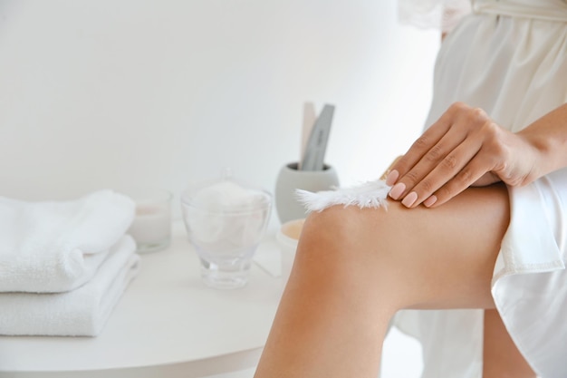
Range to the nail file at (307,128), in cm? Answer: 149.1
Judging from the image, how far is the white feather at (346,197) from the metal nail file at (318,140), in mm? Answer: 408
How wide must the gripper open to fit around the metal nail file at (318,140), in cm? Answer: 2.6
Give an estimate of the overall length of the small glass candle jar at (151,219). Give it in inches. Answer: 3.4
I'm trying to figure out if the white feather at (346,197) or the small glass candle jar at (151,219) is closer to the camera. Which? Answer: white feather
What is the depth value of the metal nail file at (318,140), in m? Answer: 1.469
